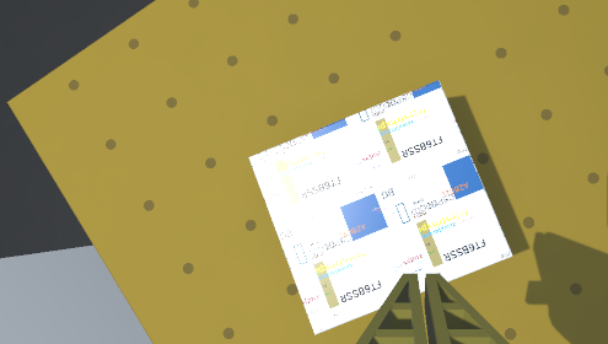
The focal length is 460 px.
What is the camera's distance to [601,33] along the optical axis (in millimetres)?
315

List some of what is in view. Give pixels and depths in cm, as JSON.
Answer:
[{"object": "box", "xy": [378, 205], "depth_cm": 28.9}]

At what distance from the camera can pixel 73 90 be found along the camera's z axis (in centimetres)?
41.0

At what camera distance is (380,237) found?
0.942 ft

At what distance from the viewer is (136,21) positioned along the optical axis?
1.319ft

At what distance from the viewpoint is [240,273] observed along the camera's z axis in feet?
1.21

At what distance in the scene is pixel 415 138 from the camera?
286 millimetres

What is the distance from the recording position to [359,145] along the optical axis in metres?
0.29

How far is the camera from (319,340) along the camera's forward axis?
0.35 m
